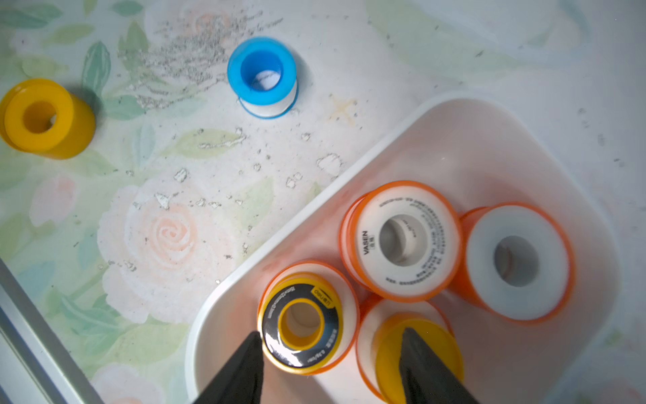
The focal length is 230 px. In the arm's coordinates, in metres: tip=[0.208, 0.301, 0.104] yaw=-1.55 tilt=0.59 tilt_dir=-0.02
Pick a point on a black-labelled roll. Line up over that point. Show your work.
Black-labelled roll: at (301, 318)
Where the gripper would land: (324, 305)
Error right in the image ≈ -0.015 m
Error up in the image ≈ -0.010 m
Image right, in the arm's axes = (cos(yaw), sin(yaw)) = (cos(-1.55), sin(-1.55)) = (0.021, -1.000)
Image up, in the arm's axes = (-sin(yaw), cos(yaw)) = (1.000, 0.021)
Move = error right * image right + error up * image up = -0.015 * (0.021, -1.000) + (-0.010) * (1.000, 0.021) = (-0.010, 0.015) m
Target = tip + move = (0.208, 0.301) + (-0.010, 0.015) = (0.198, 0.316) m
Length of the move = sqrt((-0.010)^2 + 0.015^2) = 0.018 m
Lined up before the move (within 0.02 m)? 0.018 < 0.02, so yes
